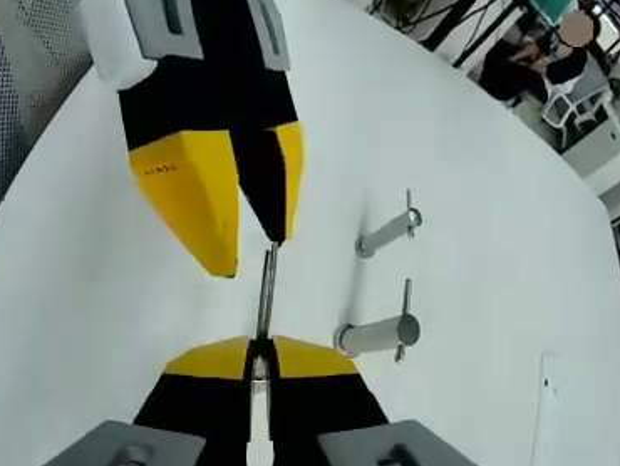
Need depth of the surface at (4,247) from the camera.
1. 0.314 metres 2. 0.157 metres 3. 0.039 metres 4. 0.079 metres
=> 2
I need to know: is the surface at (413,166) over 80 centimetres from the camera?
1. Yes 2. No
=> 2
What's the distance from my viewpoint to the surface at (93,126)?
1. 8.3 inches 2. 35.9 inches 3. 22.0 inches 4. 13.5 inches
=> 1
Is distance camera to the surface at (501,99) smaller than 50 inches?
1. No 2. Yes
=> 1
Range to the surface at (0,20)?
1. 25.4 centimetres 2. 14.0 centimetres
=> 2
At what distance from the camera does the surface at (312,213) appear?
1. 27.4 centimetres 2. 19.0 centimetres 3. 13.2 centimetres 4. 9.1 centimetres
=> 1
